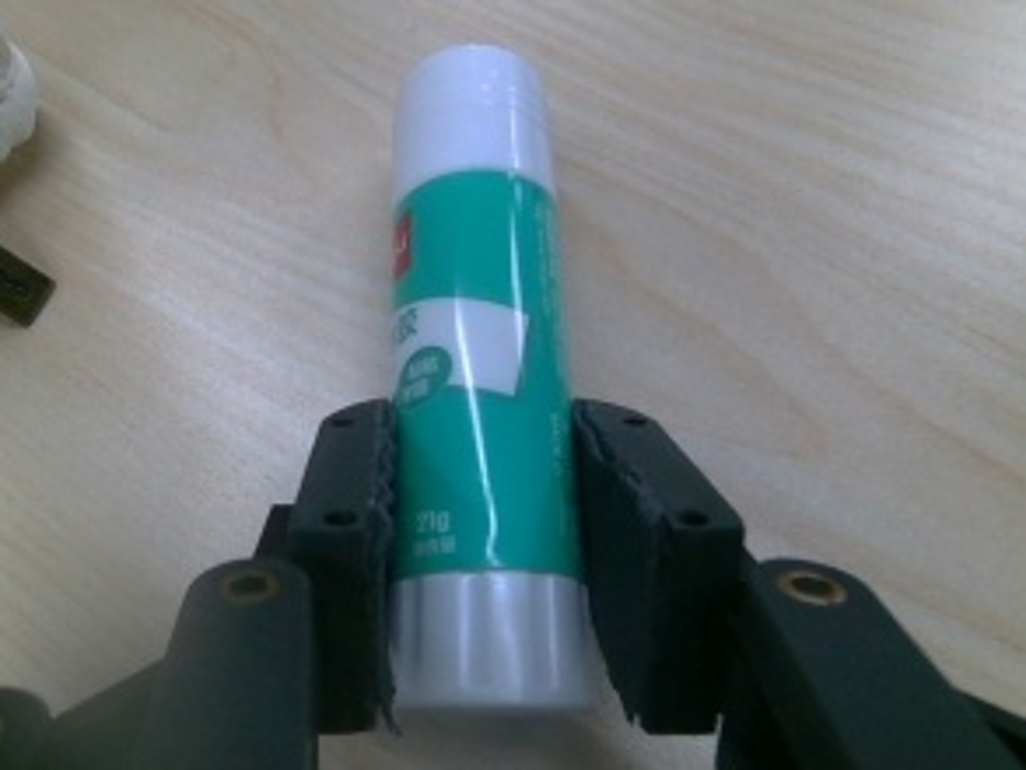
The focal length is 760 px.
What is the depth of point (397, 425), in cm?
9.3
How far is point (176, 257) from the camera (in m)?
0.135
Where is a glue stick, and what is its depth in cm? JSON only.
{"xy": [491, 638], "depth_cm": 7.8}
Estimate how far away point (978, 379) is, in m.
0.124
